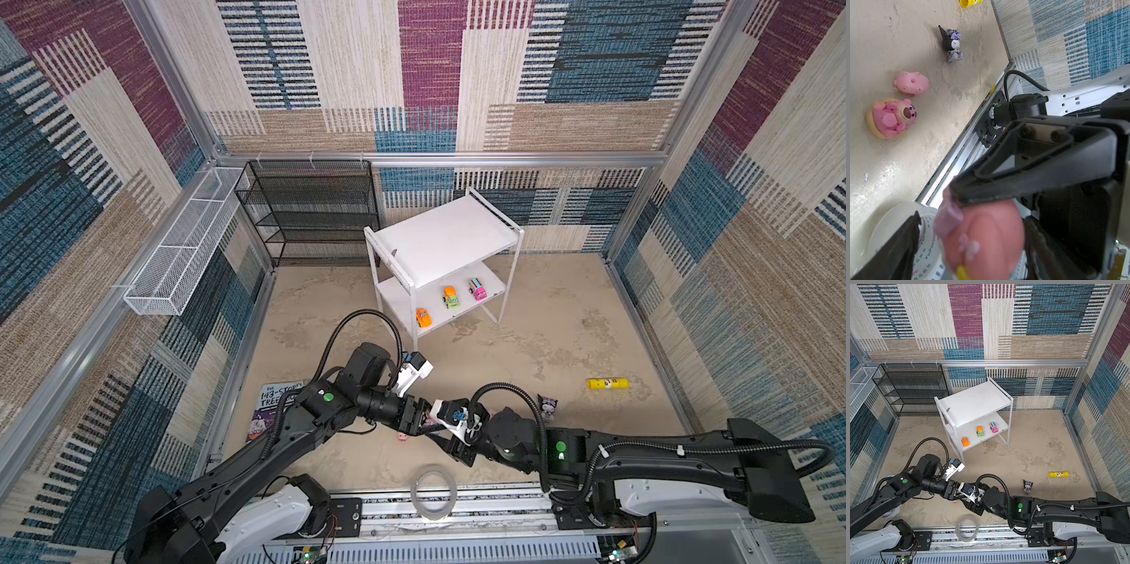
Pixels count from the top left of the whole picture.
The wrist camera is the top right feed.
Which way is the pink bear seen at column 893, row 118 from the hand, and how far along each of the hand's axes?
A) right: 4 inches; up: 1 inch; forward: 5 inches
B) left: 4 inches; up: 1 inch; forward: 5 inches
B) left: 4 inches; up: 1 inch; forward: 5 inches

What planar move lines the claw up with the pink pig seen at column 912, row 82, no forward motion?
A) right: 3 inches; up: 2 inches
B) left: 3 inches; down: 2 inches
C) right: 3 inches; down: 2 inches
D) left: 3 inches; up: 2 inches
D) left: 3 inches; up: 2 inches

What's the along-axis gap between the gripper tips and the pink pig seen at column 912, row 82?
A) 5 inches
B) 7 inches
B) 7 inches

